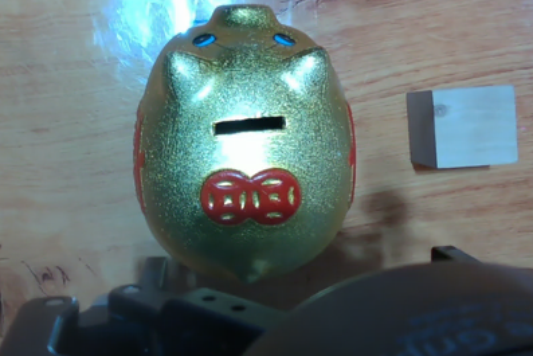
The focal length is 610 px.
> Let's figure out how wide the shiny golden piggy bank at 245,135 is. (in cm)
12.0 centimeters
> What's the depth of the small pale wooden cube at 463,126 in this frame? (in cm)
37.6 centimeters
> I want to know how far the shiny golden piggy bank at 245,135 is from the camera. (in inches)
12.1 inches
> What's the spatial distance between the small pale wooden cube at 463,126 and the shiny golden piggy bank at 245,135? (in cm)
15.7 centimeters
